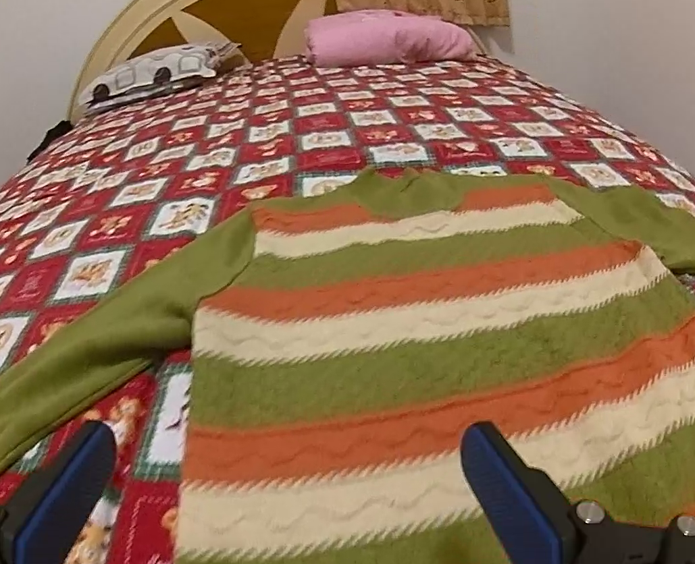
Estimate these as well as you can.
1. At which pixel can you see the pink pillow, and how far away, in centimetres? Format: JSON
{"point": [385, 39], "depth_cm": 114}
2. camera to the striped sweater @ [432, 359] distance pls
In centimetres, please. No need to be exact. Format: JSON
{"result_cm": 25}
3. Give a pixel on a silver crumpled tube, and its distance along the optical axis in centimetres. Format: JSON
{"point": null, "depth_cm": null}
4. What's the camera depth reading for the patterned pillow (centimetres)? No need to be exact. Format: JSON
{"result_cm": 124}
